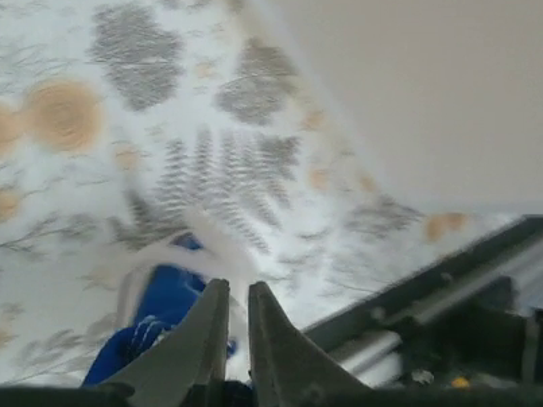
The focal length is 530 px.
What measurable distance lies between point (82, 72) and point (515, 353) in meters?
0.423

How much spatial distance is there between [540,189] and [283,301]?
0.191 m

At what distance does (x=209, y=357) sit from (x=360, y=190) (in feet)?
1.171

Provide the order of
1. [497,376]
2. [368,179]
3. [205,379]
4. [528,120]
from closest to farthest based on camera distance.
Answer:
[205,379]
[528,120]
[368,179]
[497,376]

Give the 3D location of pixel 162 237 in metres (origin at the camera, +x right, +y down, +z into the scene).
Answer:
(-0.067, 0.021, 0.319)

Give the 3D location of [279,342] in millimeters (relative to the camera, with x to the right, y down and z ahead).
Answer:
(1, 26, 96)

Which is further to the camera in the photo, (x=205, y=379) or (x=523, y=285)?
(x=523, y=285)

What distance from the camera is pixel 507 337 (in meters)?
0.477

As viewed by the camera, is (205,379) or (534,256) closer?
(205,379)

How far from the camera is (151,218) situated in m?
0.314

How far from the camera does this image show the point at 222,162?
34.7cm

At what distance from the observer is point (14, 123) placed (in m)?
0.264

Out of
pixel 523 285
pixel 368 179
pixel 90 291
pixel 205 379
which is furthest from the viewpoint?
pixel 523 285

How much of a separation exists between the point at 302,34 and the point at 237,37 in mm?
47

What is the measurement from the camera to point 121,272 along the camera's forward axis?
302mm

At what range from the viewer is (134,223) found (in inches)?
12.10

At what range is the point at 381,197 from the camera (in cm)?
45.3

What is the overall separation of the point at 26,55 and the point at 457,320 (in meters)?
0.440

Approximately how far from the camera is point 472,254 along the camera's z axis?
0.563 m

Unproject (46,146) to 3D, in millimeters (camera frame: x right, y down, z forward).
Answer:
(-120, -30, 275)

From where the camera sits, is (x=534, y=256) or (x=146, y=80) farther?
(x=534, y=256)

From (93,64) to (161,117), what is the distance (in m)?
0.049

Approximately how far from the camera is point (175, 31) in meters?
0.323
